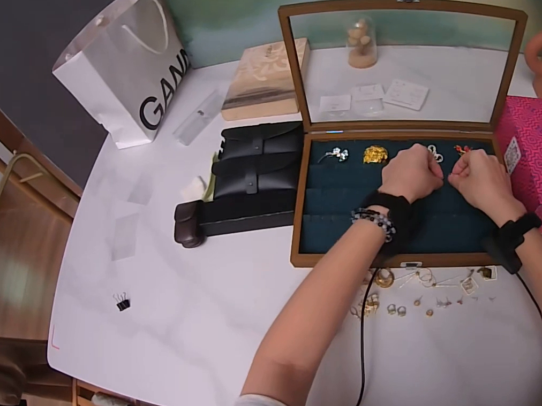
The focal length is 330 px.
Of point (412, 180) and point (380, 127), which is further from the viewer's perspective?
point (380, 127)

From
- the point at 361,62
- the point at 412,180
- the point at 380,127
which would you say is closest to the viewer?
the point at 412,180

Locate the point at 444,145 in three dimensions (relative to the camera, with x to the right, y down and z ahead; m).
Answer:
(0.297, -0.107, 0.512)

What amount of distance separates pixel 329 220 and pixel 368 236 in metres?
0.157

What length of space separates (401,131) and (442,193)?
5.66 inches

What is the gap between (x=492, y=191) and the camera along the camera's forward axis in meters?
0.359

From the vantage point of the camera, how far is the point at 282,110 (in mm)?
668

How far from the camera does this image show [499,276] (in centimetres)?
39.8

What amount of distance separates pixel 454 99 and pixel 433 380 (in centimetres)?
54.8

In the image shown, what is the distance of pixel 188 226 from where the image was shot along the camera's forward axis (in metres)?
0.563

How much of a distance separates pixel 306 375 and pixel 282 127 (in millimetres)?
427

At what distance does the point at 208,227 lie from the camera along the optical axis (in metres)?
0.560

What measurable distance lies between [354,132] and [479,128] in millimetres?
235

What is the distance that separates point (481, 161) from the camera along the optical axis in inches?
15.29

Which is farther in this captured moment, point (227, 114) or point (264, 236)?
point (227, 114)

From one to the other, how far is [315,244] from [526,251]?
306 millimetres

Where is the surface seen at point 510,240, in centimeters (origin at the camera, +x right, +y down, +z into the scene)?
(30.0, 4.4, 33.4)

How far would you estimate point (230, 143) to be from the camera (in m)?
0.661

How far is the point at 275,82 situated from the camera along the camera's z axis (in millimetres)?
699

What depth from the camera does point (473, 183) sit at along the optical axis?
39.2 cm

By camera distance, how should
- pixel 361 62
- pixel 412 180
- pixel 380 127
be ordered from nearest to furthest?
pixel 412 180, pixel 380 127, pixel 361 62

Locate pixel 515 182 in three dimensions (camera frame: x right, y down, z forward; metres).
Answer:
(0.371, -0.041, 0.406)
